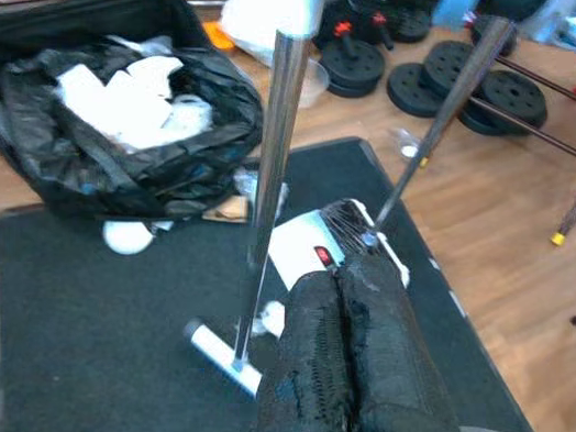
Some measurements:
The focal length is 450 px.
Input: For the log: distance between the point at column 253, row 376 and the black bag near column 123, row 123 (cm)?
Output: Around 54.0 centimeters, point to point.
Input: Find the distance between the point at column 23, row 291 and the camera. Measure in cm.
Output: Looks like 86.9 centimeters.
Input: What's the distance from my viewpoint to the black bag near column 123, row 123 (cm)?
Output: Depth: 89.0 centimeters.
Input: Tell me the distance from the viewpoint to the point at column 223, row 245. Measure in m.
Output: Somewhere near 0.944 meters.
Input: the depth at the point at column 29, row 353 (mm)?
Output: Its depth is about 815 millimeters.
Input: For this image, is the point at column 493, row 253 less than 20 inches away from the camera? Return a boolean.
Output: False
